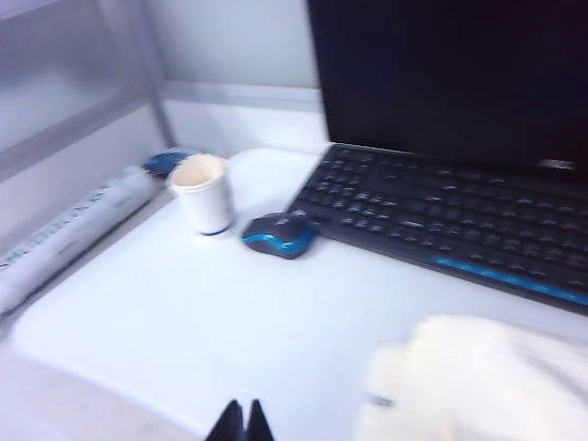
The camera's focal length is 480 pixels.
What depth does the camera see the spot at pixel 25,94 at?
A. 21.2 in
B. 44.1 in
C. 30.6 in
C
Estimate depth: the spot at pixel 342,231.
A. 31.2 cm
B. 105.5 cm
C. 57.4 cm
C
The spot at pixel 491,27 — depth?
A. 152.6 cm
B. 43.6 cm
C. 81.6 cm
B
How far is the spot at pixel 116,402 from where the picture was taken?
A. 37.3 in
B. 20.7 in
B
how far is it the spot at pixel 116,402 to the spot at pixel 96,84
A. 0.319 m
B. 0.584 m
B
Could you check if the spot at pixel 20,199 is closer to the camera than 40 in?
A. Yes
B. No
A
